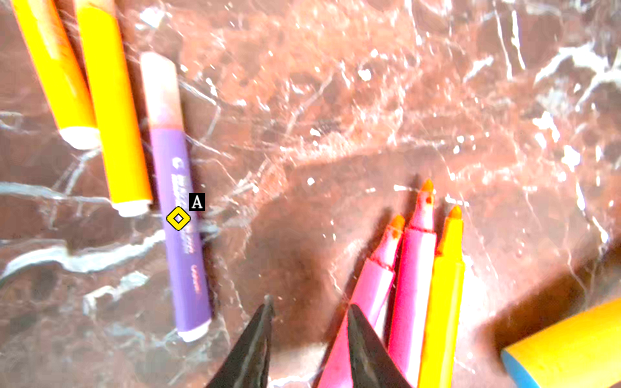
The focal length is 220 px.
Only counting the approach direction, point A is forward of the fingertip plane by 2.9 centimetres.
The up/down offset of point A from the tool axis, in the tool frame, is 2.9 centimetres up.
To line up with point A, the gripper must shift left.
